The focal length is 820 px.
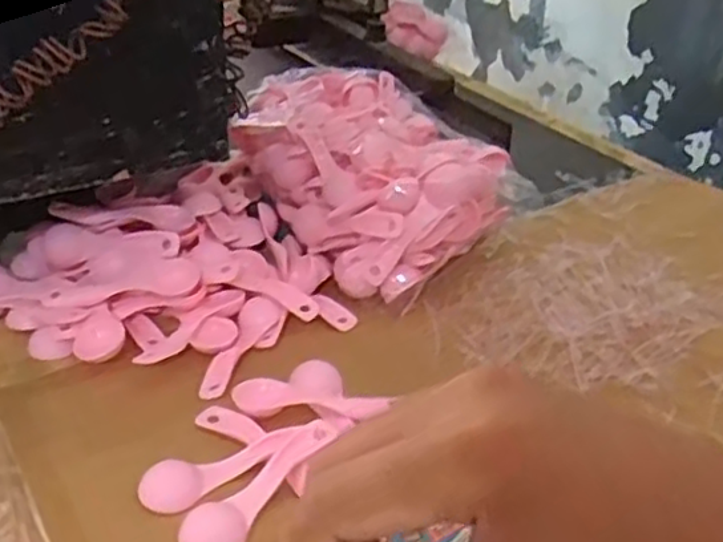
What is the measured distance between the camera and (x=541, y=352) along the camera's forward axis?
0.600 metres

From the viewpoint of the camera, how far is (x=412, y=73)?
0.807 meters

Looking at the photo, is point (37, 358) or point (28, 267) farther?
point (28, 267)

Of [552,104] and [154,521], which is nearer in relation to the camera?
[154,521]

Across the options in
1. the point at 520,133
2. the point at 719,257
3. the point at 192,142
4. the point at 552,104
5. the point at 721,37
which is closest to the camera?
the point at 192,142

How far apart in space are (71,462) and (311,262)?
0.244 meters

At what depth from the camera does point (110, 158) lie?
1.912ft

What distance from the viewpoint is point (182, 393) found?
54.7cm

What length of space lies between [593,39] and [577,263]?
38.03 inches

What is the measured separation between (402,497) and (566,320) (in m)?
0.442

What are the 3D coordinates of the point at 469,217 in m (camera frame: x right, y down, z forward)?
(0.085, -0.042, 0.649)

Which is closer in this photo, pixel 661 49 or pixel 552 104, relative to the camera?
pixel 661 49

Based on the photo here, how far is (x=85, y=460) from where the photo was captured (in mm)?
496

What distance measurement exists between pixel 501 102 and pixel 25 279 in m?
0.644

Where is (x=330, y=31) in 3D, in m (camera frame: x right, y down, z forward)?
(-0.036, -0.280, 0.961)

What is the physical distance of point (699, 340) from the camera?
0.623 m

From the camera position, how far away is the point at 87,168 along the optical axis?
0.577 meters

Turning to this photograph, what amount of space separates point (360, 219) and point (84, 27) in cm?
24.8

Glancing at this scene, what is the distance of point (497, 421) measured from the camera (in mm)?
209

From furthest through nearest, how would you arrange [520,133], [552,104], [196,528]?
[552,104] > [520,133] > [196,528]

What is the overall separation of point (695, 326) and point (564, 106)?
1068 millimetres

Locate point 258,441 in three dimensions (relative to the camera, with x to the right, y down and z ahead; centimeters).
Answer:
(-6.3, 10.5, 50.6)

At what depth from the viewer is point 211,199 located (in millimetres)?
721
